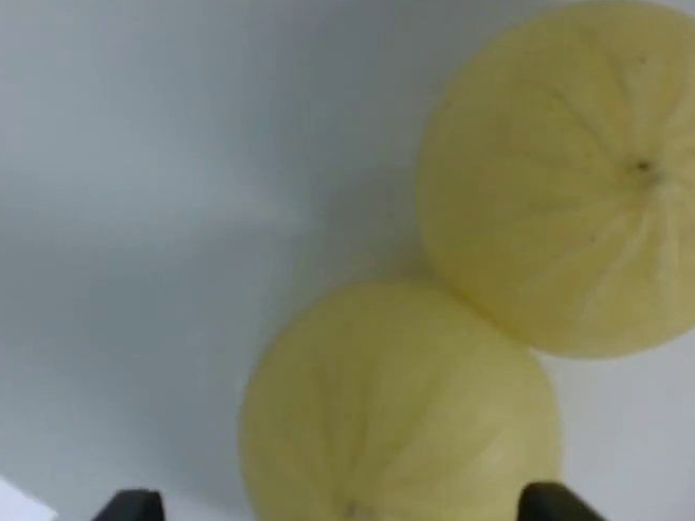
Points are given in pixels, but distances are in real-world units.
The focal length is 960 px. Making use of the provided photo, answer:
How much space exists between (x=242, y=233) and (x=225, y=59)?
1.22 inches

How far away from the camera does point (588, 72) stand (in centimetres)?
13.5

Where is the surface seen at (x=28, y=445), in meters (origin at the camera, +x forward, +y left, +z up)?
(0.187, 0.064, -0.037)

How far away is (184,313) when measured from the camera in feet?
0.590

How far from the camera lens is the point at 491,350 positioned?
5.81 inches

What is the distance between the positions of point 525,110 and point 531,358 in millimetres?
41

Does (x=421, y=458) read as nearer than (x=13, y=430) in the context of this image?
Yes

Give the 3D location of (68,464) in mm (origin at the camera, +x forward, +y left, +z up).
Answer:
(187, 55, -41)

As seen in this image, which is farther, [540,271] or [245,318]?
[245,318]

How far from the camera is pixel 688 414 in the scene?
0.571 feet

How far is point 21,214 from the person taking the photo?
17.9 cm

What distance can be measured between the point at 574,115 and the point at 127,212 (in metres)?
0.085

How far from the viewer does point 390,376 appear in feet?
0.473

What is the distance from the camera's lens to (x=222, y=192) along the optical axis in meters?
0.175

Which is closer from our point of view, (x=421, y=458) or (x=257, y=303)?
(x=421, y=458)

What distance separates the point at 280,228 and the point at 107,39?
0.150ft

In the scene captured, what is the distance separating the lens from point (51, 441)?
18.6 cm

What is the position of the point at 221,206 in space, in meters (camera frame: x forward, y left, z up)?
(0.176, 0.023, 0.010)

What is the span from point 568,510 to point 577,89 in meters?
0.058

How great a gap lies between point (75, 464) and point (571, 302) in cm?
10.5

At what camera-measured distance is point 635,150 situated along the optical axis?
0.429ft
